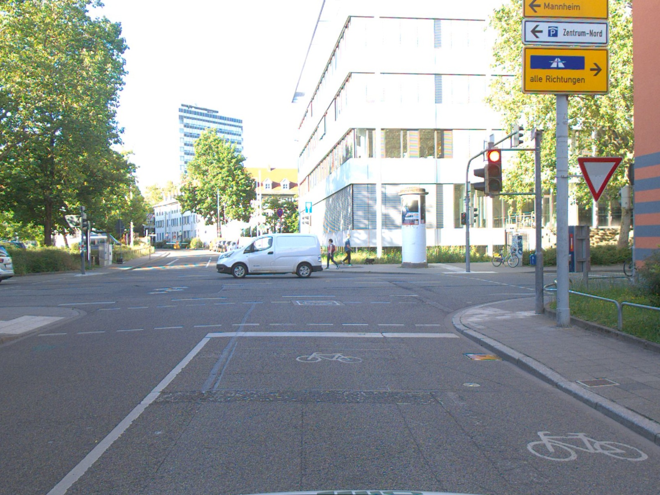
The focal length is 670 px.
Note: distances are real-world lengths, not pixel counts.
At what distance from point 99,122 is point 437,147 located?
25.5 metres

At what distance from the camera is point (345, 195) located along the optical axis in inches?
1991

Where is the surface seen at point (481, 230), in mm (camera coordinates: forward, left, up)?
(48121, -10971, 1171)

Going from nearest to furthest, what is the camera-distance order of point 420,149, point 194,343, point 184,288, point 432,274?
1. point 194,343
2. point 184,288
3. point 432,274
4. point 420,149

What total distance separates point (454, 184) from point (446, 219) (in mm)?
2523

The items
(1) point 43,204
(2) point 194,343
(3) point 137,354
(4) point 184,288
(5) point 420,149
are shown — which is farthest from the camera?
(5) point 420,149

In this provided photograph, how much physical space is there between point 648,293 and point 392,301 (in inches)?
263

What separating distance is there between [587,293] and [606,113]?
2229cm

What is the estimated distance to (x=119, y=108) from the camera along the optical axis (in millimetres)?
35804

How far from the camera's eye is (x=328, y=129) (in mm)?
60353

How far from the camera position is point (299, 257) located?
28231mm

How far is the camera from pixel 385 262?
131 ft

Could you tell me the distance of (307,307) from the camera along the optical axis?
15.4 metres

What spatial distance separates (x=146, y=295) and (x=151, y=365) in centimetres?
1156

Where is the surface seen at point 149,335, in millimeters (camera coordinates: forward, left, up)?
(11711, 3155, -1466)

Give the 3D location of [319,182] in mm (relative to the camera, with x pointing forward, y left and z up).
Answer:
(69222, 1032, 6410)

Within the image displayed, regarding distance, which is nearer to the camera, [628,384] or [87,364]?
[628,384]

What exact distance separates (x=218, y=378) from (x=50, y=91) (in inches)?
1438

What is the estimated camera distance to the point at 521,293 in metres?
19.4

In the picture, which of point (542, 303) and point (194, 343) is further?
point (542, 303)

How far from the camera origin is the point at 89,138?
35.6m

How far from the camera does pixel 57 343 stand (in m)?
11.1

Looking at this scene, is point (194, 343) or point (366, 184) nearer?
point (194, 343)
